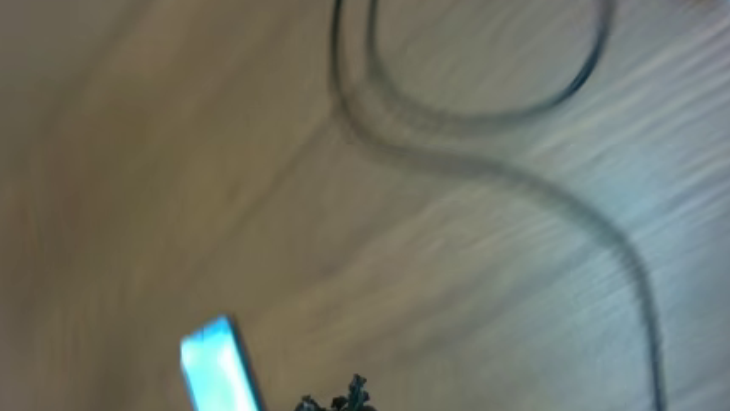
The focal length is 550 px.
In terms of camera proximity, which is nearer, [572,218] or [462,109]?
[572,218]

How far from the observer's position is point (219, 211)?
1.649ft

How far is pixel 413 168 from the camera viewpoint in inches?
15.66

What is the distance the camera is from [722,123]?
299 millimetres

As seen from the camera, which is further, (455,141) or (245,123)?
(245,123)

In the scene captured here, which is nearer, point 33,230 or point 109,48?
point 109,48

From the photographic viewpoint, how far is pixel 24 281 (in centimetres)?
69.0

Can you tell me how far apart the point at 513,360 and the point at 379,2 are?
0.277 m

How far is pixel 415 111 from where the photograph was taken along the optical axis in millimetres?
401

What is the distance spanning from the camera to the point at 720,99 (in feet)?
0.986

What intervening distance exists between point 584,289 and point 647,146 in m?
0.089

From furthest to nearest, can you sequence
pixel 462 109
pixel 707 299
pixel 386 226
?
pixel 386 226, pixel 462 109, pixel 707 299

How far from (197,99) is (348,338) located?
0.908ft

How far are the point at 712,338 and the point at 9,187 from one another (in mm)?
803

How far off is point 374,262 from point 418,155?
0.085 meters

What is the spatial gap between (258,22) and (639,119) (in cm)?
32.4

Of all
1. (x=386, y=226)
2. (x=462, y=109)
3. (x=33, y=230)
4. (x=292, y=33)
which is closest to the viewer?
(x=462, y=109)

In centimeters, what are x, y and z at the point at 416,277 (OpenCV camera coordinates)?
(3.6, 5.1, 38.9)

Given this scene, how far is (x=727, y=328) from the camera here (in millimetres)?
290

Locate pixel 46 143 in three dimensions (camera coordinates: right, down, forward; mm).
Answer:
(-400, -78, 680)

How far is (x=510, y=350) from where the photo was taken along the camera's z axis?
1.147ft

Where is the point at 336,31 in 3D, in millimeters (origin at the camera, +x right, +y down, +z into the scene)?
(-23, -138, 444)

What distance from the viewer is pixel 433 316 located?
38.0 cm
